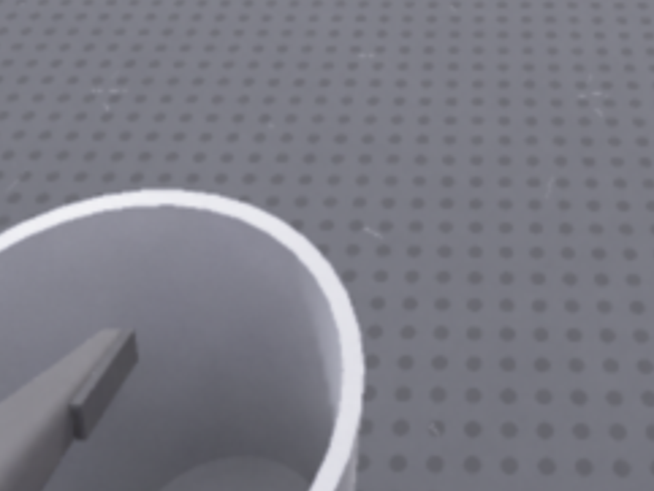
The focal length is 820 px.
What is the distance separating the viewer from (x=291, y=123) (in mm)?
293

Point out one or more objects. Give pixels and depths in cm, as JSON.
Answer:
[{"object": "cup", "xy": [166, 438], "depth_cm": 20.8}]

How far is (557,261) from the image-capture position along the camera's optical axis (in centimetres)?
24.3

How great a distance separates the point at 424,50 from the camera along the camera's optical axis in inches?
12.10

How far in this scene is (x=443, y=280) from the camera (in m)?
0.245

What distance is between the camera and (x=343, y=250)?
0.257 metres

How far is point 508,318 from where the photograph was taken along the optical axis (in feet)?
0.769

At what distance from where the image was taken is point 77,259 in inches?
6.49

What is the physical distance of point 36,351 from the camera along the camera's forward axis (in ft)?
0.565

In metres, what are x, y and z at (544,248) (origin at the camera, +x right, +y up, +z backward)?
(0.067, -0.001, -0.247)

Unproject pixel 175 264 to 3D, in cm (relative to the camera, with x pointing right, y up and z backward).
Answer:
(-2.9, -0.3, -16.9)
